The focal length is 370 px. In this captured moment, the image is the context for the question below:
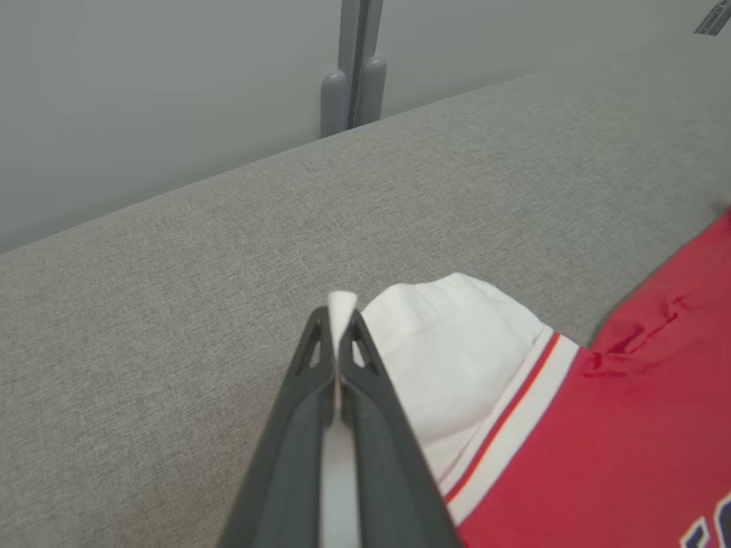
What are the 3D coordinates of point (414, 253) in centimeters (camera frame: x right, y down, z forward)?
(2.9, -1.2, 22.4)

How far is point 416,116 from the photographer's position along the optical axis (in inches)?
12.33

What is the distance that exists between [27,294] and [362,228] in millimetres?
196

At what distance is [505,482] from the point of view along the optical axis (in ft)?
0.512

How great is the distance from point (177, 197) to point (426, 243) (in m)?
0.165

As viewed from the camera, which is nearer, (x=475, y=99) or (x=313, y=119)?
(x=475, y=99)

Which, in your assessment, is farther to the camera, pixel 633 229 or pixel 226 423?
pixel 633 229

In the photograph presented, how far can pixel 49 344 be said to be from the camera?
0.179 meters

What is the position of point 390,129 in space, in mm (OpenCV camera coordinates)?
(19, -114, 298)

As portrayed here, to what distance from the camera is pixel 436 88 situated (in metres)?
0.657

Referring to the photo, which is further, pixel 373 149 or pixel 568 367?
pixel 373 149

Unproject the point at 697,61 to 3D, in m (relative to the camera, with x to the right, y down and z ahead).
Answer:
(0.385, -0.248, 0.438)

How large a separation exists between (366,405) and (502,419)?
0.120m

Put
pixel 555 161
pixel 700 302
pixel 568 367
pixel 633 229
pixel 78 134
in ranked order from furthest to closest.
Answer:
pixel 78 134
pixel 555 161
pixel 633 229
pixel 700 302
pixel 568 367

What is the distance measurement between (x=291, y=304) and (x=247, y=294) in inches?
0.98

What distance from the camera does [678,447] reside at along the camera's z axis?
0.566 feet

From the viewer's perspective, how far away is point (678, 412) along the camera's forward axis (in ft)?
0.599

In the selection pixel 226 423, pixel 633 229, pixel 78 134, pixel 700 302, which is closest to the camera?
pixel 226 423

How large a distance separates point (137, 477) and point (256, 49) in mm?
473

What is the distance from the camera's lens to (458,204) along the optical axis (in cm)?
25.0

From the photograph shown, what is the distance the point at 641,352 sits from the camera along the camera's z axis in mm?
195

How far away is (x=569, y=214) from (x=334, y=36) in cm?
40.8

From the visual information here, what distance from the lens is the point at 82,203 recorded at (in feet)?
1.507
